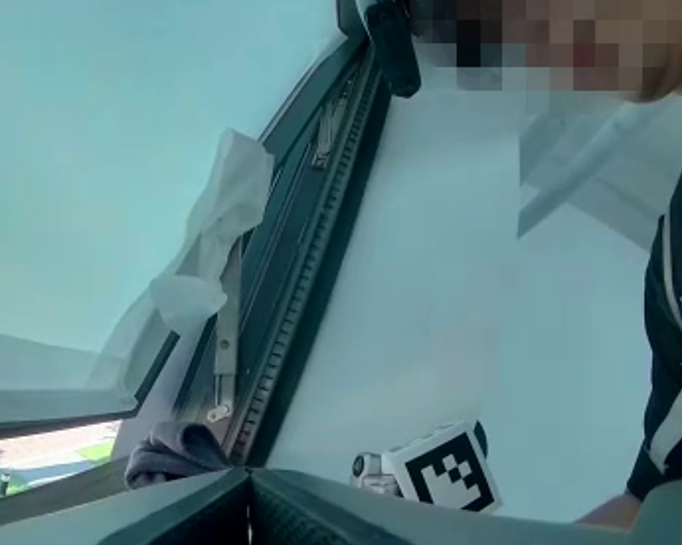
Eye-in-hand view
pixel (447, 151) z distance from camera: 538mm
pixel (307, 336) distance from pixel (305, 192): 214mm
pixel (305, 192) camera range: 451mm
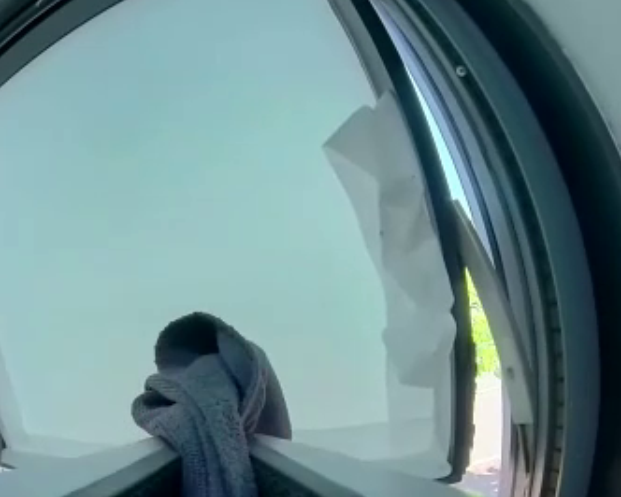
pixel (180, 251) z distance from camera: 316mm
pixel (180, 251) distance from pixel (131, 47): 331mm
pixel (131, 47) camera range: 336mm
